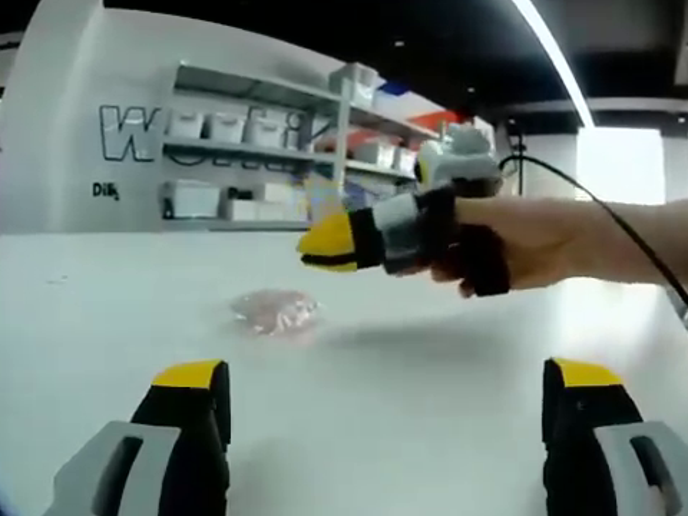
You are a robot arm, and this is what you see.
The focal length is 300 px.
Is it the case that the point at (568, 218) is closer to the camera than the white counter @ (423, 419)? No.
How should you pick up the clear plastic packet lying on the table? Grip it gently, without tearing it
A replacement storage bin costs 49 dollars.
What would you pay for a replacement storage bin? 49 dollars
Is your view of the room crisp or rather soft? The image is rather soft and blurry, with bright glare on the right.
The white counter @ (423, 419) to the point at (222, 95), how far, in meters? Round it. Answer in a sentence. Going straight from the white counter @ (423, 419) to the point at (222, 95) covers 3.0 meters.
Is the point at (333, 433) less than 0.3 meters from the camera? Yes.
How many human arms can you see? One
